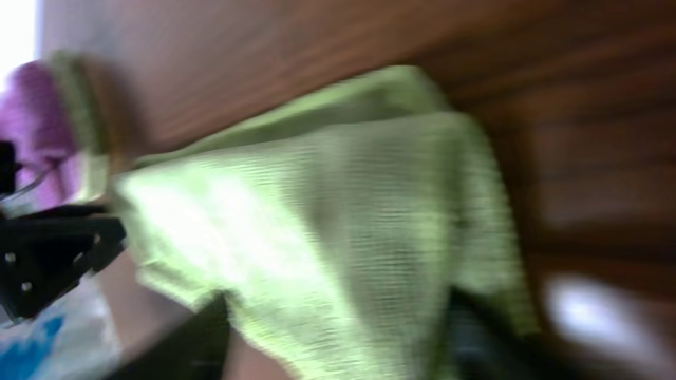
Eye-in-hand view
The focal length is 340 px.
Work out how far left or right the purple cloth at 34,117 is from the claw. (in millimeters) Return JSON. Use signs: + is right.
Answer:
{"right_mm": -308}
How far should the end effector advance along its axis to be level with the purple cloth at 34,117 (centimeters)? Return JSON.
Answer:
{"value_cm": 27.1}
